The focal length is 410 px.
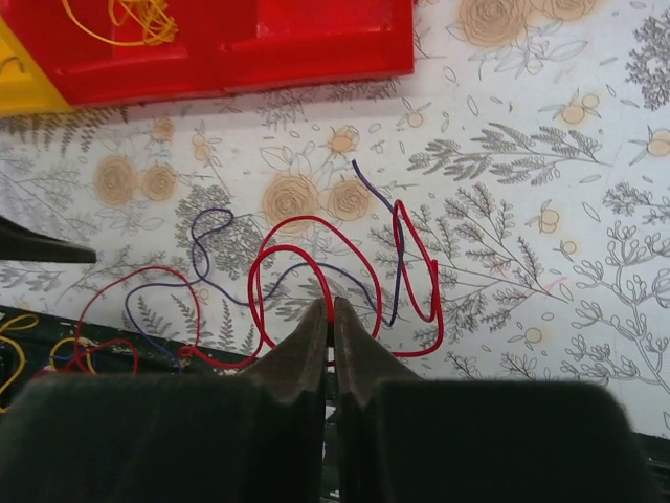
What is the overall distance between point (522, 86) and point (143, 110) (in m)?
0.264

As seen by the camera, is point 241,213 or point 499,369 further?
point 241,213

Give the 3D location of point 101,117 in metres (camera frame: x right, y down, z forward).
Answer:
(-0.184, -0.108, 0.319)

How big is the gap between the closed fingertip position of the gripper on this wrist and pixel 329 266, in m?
0.122

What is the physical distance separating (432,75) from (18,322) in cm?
38.5

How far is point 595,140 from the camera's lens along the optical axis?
0.230 metres

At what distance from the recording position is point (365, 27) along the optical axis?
21.9cm

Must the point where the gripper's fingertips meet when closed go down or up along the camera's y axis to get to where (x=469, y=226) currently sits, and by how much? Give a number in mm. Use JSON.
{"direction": "up", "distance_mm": 37}

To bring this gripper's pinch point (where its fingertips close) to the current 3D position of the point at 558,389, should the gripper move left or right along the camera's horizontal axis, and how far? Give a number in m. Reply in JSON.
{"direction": "right", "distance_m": 0.020}

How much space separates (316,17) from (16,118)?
10.61 inches

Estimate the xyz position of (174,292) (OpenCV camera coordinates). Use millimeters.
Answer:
(-119, 27, 304)

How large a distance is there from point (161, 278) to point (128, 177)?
8.2 centimetres

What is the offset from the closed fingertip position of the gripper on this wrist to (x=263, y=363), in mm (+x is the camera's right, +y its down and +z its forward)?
(-14, 4, -61)

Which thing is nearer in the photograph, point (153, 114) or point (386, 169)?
point (386, 169)

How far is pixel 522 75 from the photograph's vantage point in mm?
239

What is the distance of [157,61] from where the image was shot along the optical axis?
25.3cm

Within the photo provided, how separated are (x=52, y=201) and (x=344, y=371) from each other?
0.349 metres

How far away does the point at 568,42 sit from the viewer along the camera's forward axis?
0.232 metres

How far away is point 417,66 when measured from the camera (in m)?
0.255

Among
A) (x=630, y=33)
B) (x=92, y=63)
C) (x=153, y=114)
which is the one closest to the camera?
(x=630, y=33)

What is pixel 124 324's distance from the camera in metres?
0.316

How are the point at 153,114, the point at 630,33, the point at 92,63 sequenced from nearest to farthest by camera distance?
the point at 630,33 → the point at 92,63 → the point at 153,114

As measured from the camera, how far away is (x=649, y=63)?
22.2cm

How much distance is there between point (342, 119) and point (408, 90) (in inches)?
1.78

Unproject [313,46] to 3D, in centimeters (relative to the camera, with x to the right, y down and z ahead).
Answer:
(-1.2, -11.7, 22.8)

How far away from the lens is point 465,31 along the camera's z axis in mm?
247
